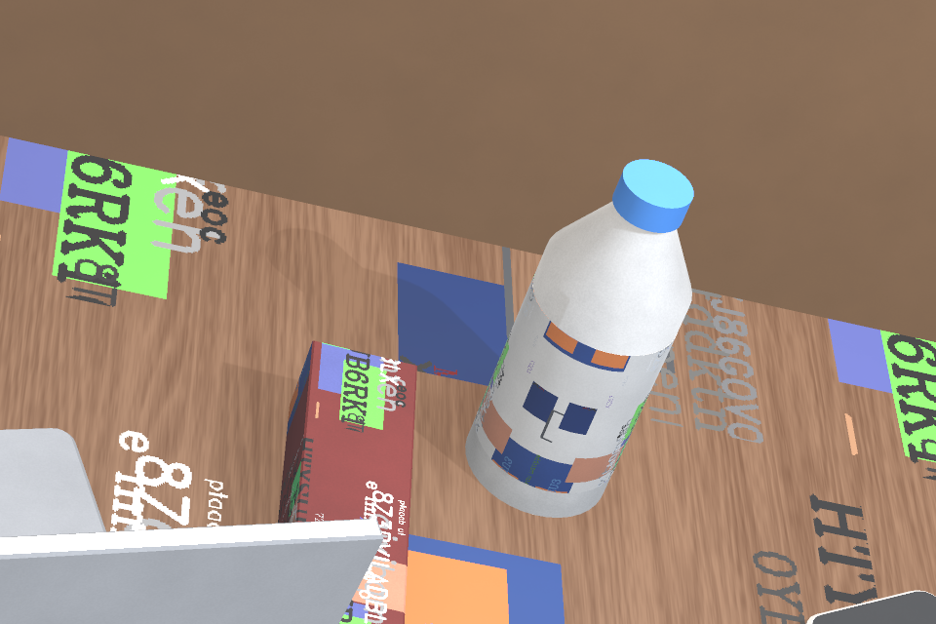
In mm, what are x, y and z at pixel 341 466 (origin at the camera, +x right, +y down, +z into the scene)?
(-50, 62, 1175)

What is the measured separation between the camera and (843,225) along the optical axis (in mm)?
1444

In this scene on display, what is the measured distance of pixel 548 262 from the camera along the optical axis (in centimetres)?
119.7

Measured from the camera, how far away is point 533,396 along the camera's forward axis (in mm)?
1217

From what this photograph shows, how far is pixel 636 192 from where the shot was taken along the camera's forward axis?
1168 millimetres

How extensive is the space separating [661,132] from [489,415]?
22.2 centimetres

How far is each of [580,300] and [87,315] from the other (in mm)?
222

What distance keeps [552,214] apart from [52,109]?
0.807ft

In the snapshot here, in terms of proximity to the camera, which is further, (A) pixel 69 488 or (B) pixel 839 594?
(B) pixel 839 594

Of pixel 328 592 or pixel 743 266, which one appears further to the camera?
pixel 743 266

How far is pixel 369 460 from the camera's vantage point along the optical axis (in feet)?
3.880

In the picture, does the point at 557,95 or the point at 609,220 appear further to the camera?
the point at 557,95

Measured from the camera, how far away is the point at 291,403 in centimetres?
124.8

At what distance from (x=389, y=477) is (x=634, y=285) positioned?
12.4cm

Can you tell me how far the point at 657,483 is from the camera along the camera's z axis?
50.81 inches

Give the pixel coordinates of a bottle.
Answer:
[586, 348]

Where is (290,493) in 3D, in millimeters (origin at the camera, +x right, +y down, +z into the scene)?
(-71, 73, 1181)

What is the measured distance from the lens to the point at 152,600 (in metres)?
0.908
